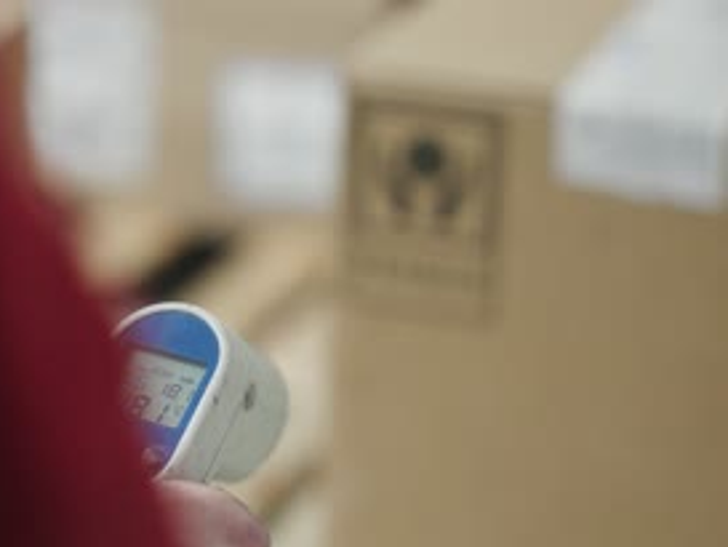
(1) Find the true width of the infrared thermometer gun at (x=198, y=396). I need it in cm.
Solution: Roughly 4.9 cm.
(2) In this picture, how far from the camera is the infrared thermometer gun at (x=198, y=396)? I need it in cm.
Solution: Roughly 125.2 cm.
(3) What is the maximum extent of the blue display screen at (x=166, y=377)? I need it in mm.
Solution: Roughly 53 mm.
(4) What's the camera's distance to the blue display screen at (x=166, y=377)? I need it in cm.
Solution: Roughly 125.7 cm.
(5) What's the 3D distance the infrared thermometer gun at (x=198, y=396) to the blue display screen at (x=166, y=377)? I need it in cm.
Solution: Roughly 1.3 cm.
